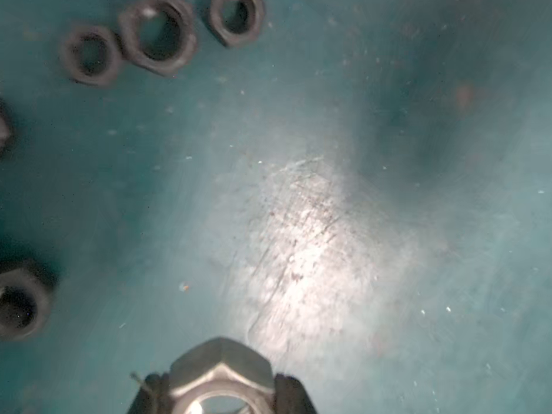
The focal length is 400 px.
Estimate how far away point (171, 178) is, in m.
0.143
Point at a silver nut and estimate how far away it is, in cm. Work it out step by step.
Position in the image: (220, 376)
Edges: (173, 406), (273, 406)
Apparent span = 273 - 173 = 100 px
Actual span ≈ 2.2 cm
Depth = focal length × actual span / apparent span = 400 × 2.2 / 100 = 8.8 cm
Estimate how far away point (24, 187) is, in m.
0.136
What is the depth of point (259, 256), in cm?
15.4
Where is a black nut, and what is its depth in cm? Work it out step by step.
Position in the image: (165, 58)
Edges: (120, 12), (196, 50)
Apparent span = √((196 - 120)² + (50 - 12)²) = 85 px
Actual span ≈ 2.5 cm
Depth = focal length × actual span / apparent span = 400 × 2.5 / 85 = 11.8 cm
